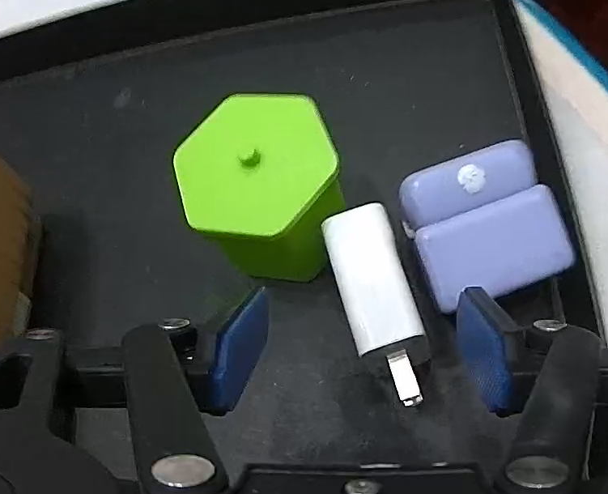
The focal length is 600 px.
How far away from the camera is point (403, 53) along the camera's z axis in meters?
0.256

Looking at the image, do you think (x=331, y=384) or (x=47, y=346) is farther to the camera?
(x=331, y=384)

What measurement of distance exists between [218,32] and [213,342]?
22.1 cm

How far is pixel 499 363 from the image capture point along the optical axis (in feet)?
0.316

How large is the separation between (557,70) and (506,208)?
10.2 cm

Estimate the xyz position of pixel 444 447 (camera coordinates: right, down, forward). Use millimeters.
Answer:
(44, 66, 186)

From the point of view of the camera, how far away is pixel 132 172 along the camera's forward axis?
0.267 metres

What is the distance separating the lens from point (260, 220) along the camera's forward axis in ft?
0.604

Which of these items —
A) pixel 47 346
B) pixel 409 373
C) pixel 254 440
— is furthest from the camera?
pixel 254 440

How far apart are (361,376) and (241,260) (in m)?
0.058

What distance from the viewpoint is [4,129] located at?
0.997ft

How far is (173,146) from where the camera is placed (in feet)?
0.874

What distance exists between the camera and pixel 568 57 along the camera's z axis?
235 millimetres

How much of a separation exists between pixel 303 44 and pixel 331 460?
0.184 metres

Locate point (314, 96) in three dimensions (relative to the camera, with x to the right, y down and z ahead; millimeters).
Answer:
(4, -65, 257)

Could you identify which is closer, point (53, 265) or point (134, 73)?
point (53, 265)

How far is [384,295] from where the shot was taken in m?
0.177
